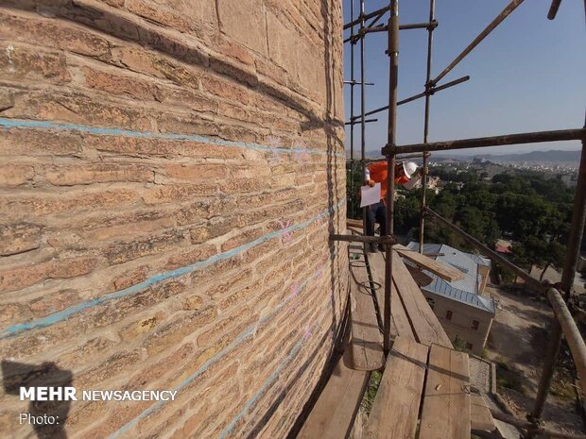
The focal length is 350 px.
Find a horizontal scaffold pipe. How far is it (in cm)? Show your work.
Location: (490, 142)
Endpoints: (382, 151), (584, 132)
Span in pixels = √((584 - 382)² + (151 - 132)²) = 203 px
Actual span ≈ 134.8 cm
Distance from the camera = focal length × actual span / span in pixels = 350 × 134.8 / 203 = 232.4 cm
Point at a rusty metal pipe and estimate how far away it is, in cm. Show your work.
Location: (565, 279)
Endpoints: (537, 421), (585, 135)
Span in pixels = √((585 - 537)² + (421 - 135)²) = 290 px
Actual span ≈ 186.7 cm
Distance from the camera = focal length × actual span / span in pixels = 350 × 186.7 / 290 = 225.3 cm
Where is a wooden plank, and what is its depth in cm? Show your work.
Location: (364, 325)
Endpoints: (358, 267), (369, 369)
Span in pixels = √((369 - 358)² + (369 - 267)²) = 103 px
Actual span ≈ 88.3 cm
Distance from the camera = focal length × actual span / span in pixels = 350 × 88.3 / 103 = 300.0 cm
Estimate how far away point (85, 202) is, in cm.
190.1
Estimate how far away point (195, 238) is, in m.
2.12
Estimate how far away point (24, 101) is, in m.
1.82
